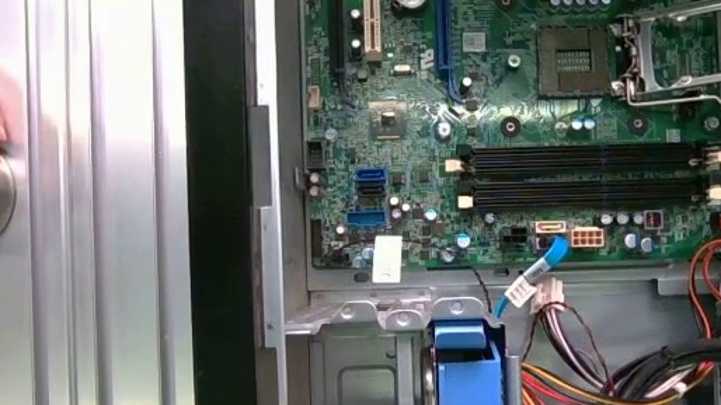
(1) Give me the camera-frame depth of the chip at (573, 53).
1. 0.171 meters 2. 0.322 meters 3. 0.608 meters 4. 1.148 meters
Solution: 2
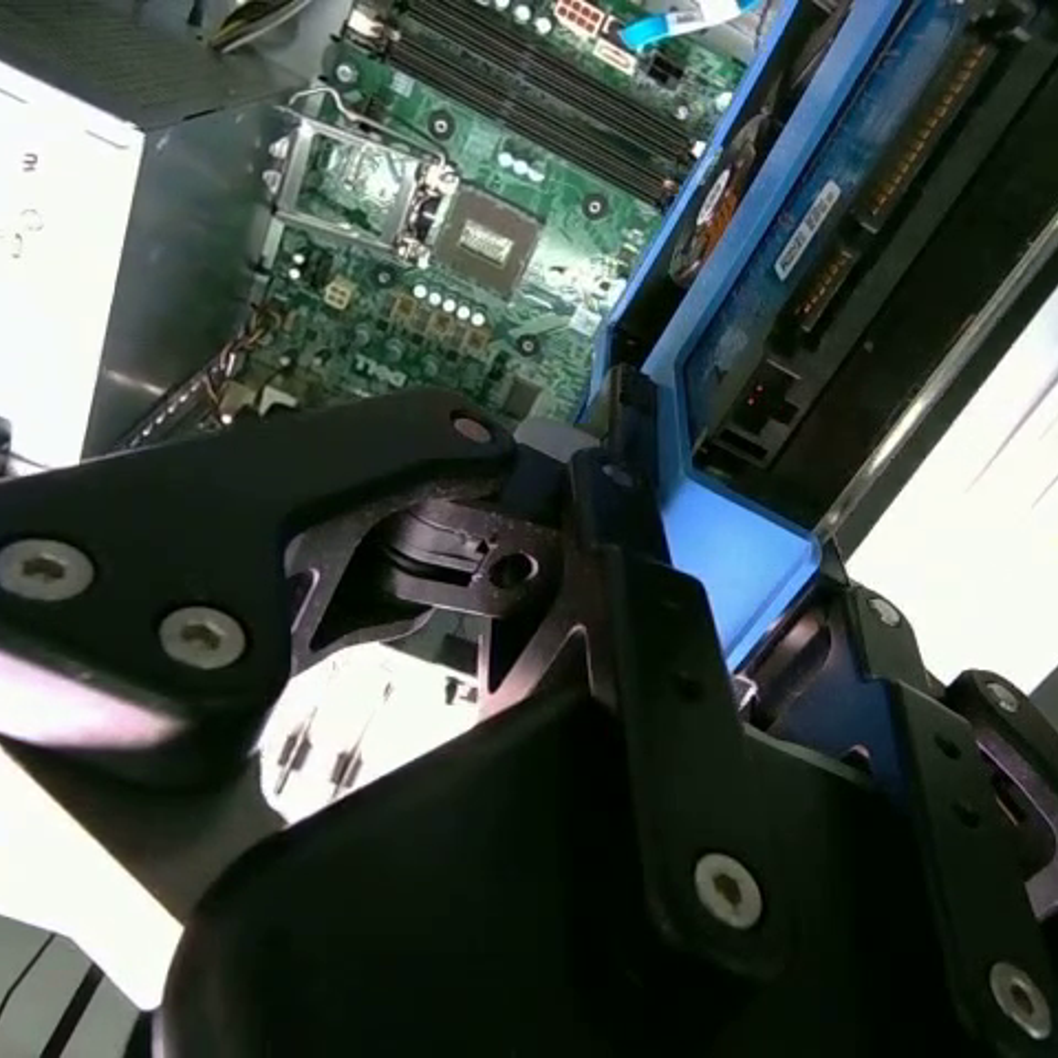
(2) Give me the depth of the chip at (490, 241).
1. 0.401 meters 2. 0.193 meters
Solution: 1
